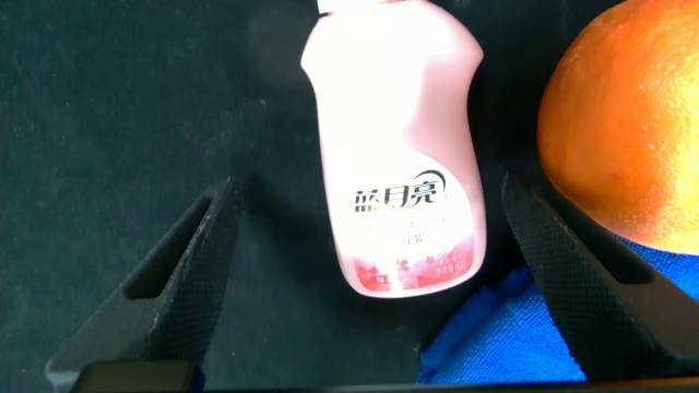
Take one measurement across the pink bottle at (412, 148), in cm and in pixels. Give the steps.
Actual size ~ 4.5 cm
Edge pixels: (321, 150), (471, 147)
Size in pixels = sqrt((471 - 321)**2 + (150 - 147)**2) = 150 px
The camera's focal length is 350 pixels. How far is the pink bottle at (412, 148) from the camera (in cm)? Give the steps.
Distance = focal length * actual size / size in pixels = 350 * 4.5 / 150 = 10.5 cm
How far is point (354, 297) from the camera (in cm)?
16.1
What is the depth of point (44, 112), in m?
0.12
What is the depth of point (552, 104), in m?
0.11
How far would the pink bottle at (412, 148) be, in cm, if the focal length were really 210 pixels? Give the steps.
Distance = focal length * actual size / size in pixels = 210 * 4.5 / 150 = 6.3 cm
